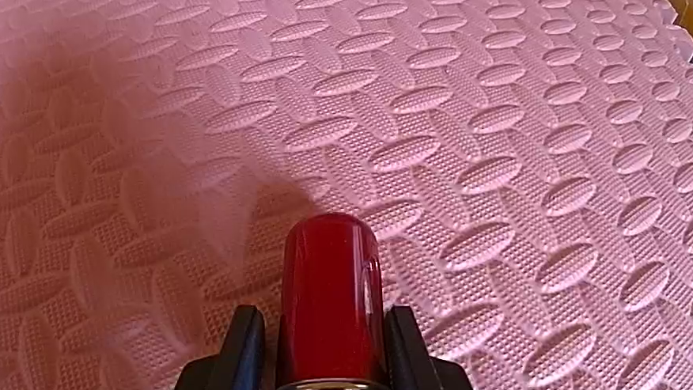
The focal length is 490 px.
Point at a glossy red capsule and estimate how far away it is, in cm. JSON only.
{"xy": [330, 351], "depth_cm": 10.3}
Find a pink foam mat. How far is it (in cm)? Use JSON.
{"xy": [411, 83], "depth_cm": 19.9}
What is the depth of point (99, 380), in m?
0.118
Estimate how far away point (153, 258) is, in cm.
14.4
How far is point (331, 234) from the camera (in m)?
0.125
